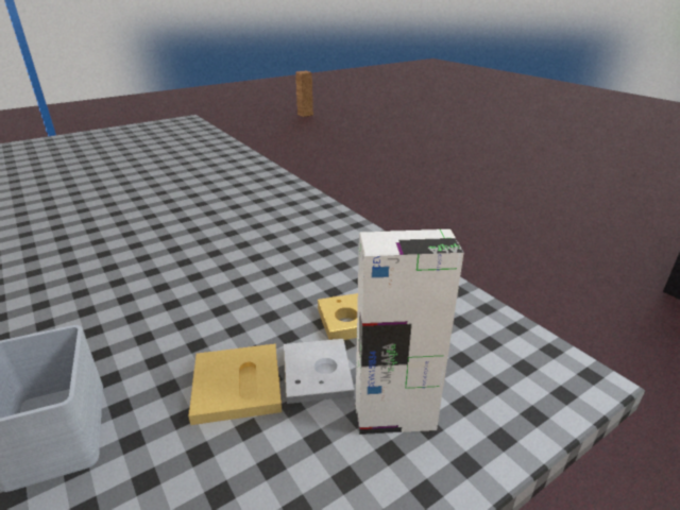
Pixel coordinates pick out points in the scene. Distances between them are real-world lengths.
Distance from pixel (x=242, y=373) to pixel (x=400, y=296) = 0.199 m
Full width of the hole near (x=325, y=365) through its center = 0.022 m
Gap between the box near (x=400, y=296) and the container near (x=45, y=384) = 0.209 m
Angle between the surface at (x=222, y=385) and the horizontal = 0°
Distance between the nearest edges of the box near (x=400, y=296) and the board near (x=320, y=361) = 0.010 m
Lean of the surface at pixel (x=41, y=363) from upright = 0°
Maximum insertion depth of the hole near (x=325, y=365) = 0.007 m
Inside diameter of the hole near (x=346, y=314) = 0.026 m
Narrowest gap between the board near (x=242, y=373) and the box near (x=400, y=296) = 0.065 m
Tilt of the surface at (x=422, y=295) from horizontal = 90°
